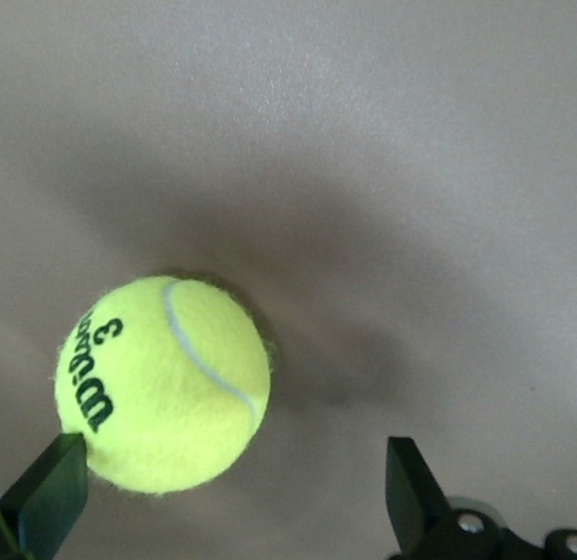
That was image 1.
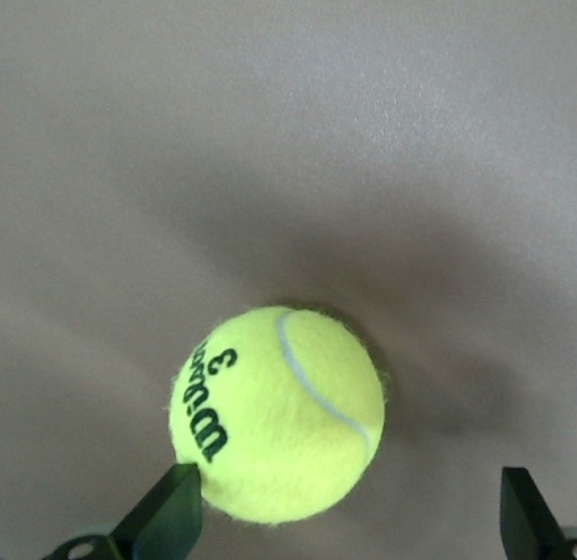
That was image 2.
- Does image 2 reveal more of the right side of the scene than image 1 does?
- No.
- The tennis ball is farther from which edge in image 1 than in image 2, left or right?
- Right.
